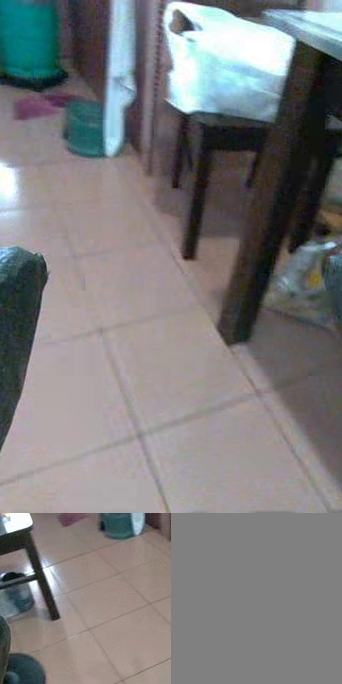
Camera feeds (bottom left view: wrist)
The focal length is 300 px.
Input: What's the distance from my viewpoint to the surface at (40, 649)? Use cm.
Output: around 110.6 centimeters
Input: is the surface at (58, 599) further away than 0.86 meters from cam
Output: yes
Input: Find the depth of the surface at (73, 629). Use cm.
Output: around 116.6 centimeters
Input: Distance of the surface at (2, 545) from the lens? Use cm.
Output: around 96.9 centimeters
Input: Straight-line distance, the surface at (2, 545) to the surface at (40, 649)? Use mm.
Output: around 396 millimeters
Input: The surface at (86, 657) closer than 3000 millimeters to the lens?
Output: yes
